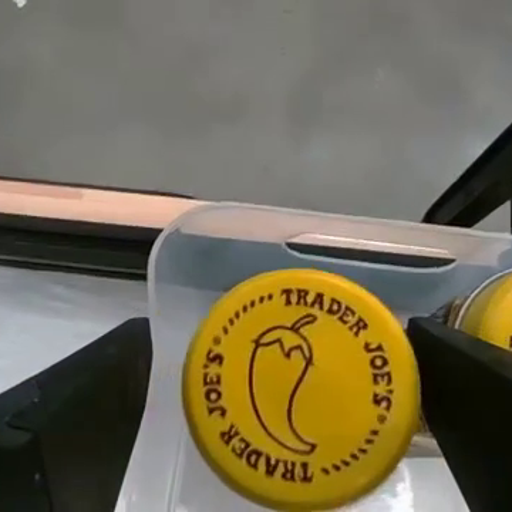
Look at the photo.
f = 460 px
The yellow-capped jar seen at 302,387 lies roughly 2 centimeters from the fingertips.
